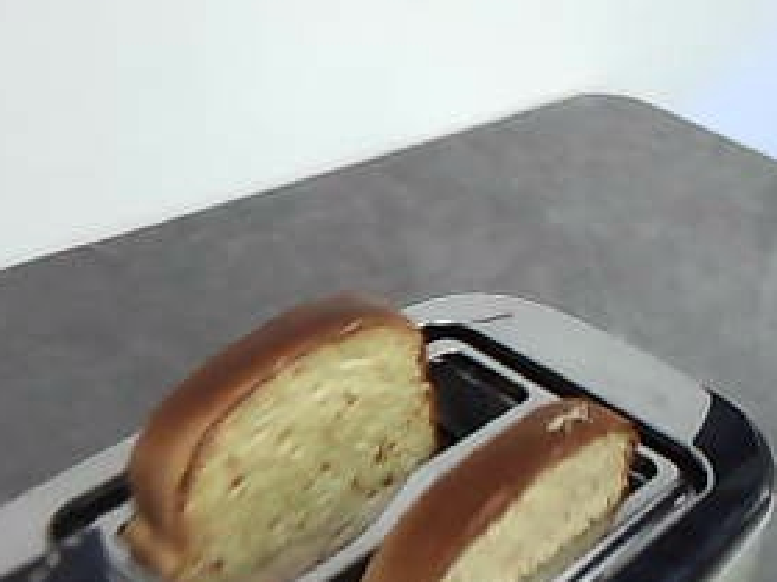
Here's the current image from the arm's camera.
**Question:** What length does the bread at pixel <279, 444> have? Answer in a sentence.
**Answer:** The longest side of the bread at pixel <279, 444> is approximately 0.107 metres.

